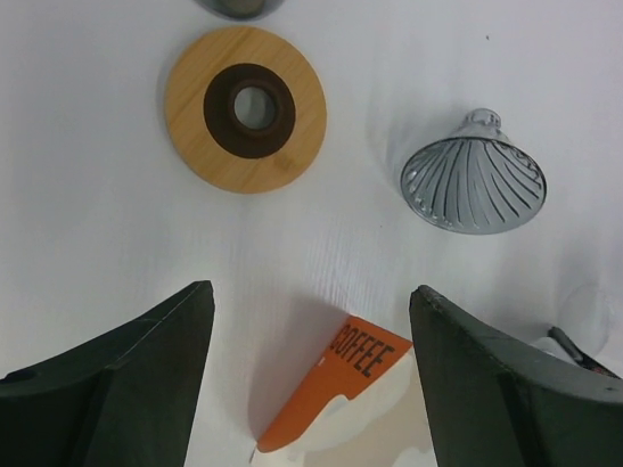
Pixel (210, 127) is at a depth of 12.4 in.
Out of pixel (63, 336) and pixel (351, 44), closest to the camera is pixel (63, 336).
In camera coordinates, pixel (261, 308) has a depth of 13.8 in.
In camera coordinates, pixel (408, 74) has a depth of 15.1 in.
